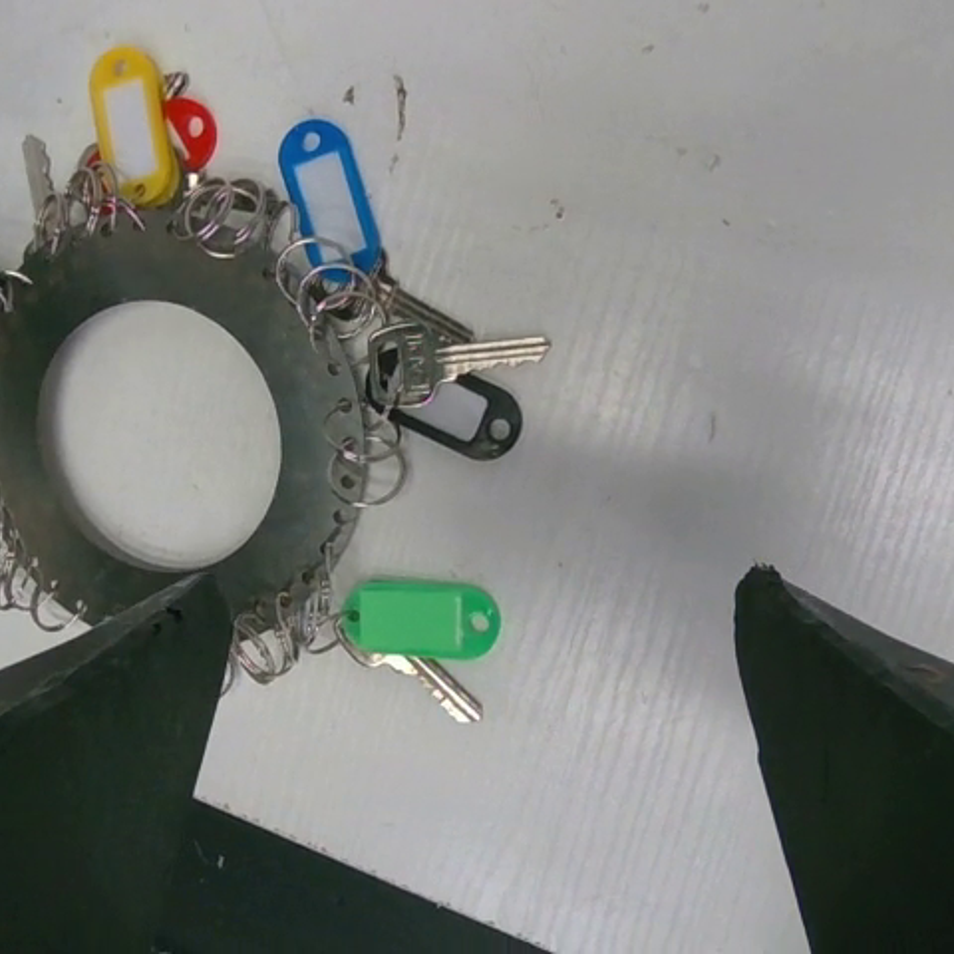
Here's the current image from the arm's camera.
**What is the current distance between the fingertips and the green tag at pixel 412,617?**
About 11.0 cm

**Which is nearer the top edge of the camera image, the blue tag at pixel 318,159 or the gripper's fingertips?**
The blue tag at pixel 318,159

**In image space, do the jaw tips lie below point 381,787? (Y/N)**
N

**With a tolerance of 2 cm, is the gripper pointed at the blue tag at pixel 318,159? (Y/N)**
N

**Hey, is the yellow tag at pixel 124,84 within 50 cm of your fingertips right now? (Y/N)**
Y

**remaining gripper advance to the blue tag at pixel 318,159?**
About 15.2 cm

